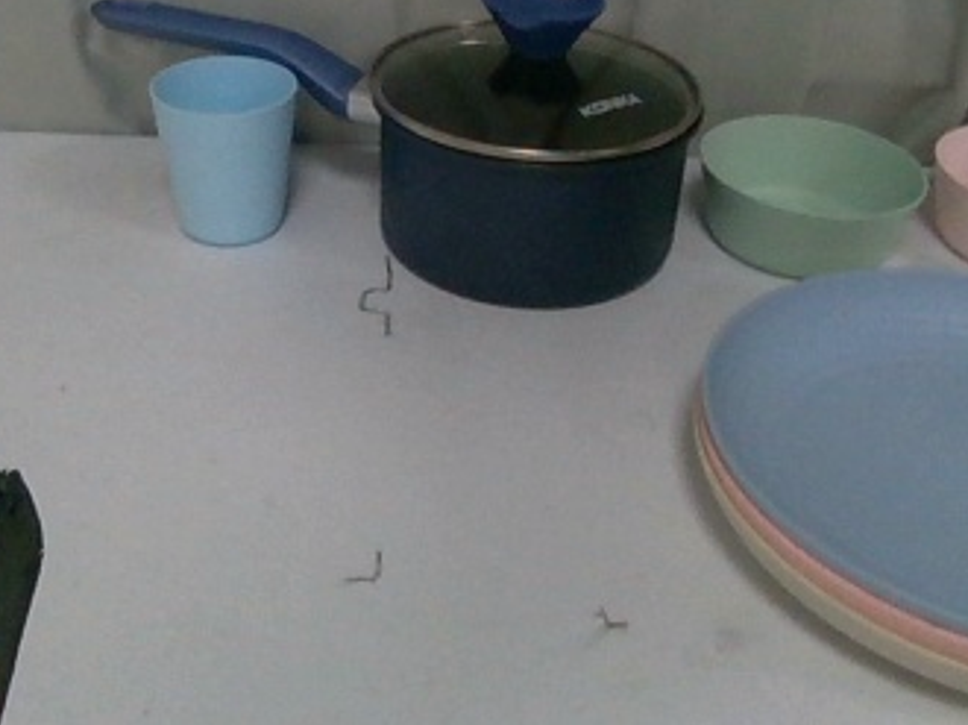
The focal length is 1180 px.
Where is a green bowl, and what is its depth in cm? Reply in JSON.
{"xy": [828, 221], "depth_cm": 58.9}
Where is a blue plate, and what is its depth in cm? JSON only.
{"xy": [881, 397], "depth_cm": 51.4}
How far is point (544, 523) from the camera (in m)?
0.46
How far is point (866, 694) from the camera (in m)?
0.39
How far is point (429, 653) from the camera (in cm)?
40.2
